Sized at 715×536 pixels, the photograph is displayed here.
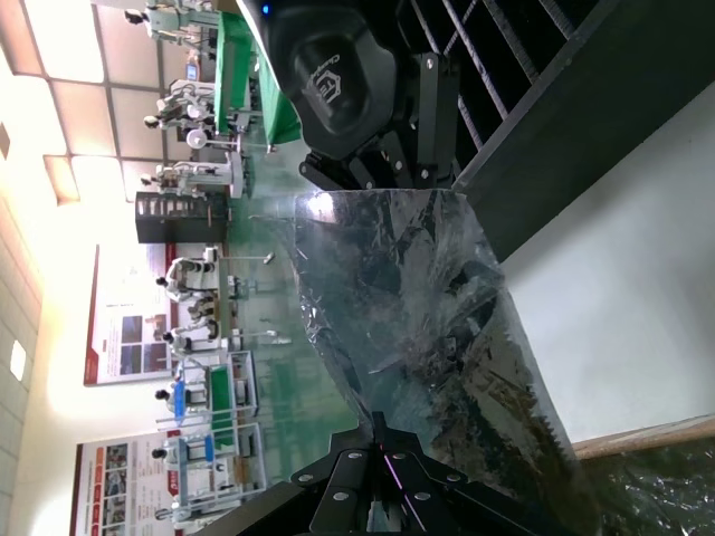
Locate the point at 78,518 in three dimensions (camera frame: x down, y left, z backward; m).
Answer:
(3.650, 3.979, -6.255)

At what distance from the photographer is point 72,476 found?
6.464 meters

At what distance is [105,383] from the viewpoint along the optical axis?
279.41 inches

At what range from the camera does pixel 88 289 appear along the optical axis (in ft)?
25.067

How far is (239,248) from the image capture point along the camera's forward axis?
7.333 metres

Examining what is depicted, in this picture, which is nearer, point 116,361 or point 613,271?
point 613,271

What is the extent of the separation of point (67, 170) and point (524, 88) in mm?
9044

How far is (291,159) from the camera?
441.1 centimetres

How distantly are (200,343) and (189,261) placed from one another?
2.519 metres

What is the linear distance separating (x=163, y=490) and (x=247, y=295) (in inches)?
127.44

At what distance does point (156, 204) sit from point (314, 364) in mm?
5074

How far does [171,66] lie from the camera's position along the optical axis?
6519mm

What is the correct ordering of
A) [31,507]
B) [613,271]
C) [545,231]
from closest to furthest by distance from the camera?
[613,271] → [545,231] → [31,507]

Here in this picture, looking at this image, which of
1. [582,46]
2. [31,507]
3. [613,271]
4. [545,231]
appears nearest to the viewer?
[582,46]

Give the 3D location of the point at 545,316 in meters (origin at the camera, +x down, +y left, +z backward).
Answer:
(0.058, -0.219, -0.501)

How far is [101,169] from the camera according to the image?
780.5 centimetres

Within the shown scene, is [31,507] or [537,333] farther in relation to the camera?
[31,507]

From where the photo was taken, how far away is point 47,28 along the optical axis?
5719 millimetres

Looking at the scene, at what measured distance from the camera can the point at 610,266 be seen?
0.426m

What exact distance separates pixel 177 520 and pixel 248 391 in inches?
77.36

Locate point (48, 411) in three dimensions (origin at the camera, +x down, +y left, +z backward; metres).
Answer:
(2.261, 4.746, -6.725)

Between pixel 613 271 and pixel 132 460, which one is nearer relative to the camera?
pixel 613 271

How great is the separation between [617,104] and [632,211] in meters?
0.112
